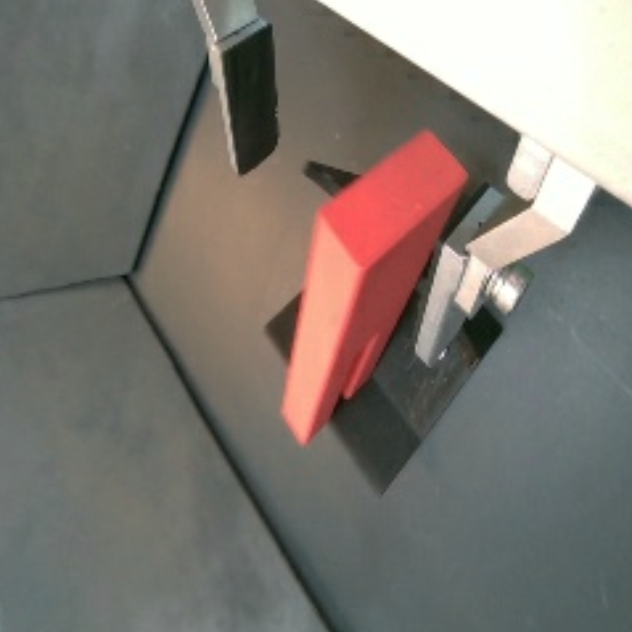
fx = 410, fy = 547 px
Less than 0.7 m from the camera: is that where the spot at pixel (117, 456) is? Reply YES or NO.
YES

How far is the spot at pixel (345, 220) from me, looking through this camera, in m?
The spot at pixel (345, 220) sits 0.146 m from the camera.

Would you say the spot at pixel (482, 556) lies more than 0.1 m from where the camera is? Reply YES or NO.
YES

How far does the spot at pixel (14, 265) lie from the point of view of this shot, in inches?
In camera coordinates, the spot at pixel (14, 265) has a depth of 16.6 in.

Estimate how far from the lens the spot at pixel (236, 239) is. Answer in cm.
From the lens, the spot at pixel (236, 239) is about 35.8 cm away.

